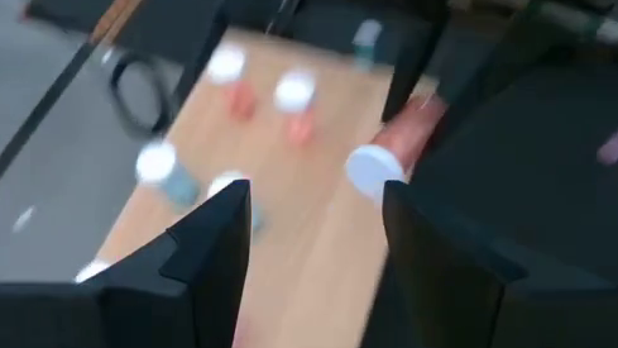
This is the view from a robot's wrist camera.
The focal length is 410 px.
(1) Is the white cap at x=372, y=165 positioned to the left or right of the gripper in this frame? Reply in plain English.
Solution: It's right for the white cap at x=372, y=165.
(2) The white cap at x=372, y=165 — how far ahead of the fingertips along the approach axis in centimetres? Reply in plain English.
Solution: 8.7 cm more.
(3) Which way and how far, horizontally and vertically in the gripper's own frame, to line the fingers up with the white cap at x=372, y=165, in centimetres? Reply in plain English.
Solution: You'd move 3.7 cm to the right and 2.8 cm down.
